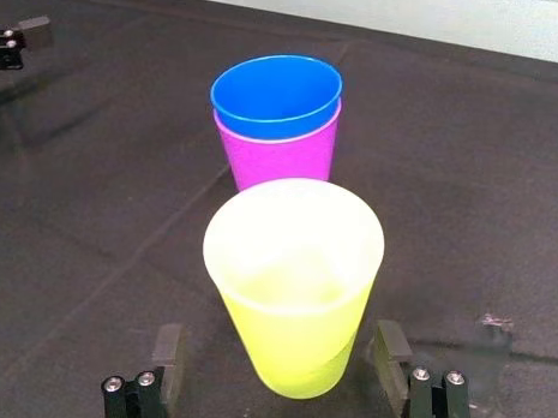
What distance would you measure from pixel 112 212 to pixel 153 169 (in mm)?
46

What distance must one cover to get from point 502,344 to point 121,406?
0.566ft

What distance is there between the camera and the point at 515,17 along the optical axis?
0.640 meters

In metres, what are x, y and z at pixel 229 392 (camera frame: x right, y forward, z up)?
(-0.023, 0.217, -0.083)

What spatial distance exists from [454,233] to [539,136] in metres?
0.119

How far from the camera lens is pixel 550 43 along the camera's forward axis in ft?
2.091

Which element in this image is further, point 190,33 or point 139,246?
point 190,33

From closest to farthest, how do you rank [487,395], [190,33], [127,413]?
[127,413]
[487,395]
[190,33]

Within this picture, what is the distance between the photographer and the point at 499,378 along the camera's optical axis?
0.216m

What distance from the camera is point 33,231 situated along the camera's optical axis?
298 mm

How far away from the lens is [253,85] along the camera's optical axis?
0.256m

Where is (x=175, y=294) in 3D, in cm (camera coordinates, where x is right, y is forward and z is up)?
(-5.6, 25.6, -4.6)

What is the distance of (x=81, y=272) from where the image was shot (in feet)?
0.889

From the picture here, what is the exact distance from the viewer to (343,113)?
1.220 ft

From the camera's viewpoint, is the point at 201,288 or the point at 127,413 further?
the point at 201,288

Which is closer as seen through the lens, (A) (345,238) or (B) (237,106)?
(A) (345,238)

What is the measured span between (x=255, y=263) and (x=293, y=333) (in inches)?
1.68

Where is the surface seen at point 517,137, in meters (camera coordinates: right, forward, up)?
(0.166, 0.337, 0.050)

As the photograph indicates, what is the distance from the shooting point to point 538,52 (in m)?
0.651

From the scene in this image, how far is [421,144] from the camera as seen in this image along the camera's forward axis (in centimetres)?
33.8

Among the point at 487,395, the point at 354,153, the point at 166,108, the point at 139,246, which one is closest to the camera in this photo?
the point at 487,395

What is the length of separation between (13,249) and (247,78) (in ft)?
0.595

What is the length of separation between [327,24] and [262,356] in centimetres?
39.9
